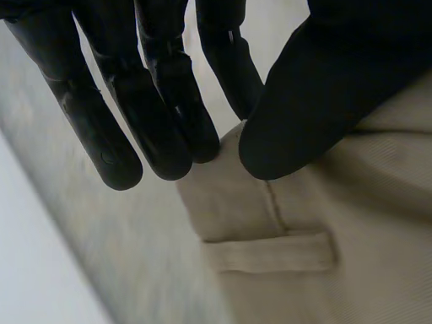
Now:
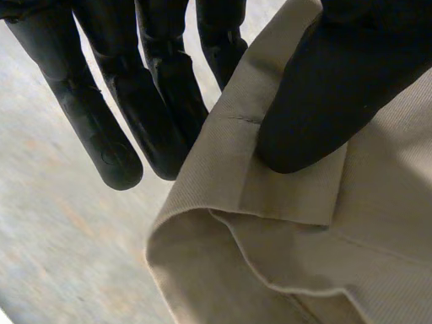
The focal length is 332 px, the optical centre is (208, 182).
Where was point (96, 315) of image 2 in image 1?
[186, 289]
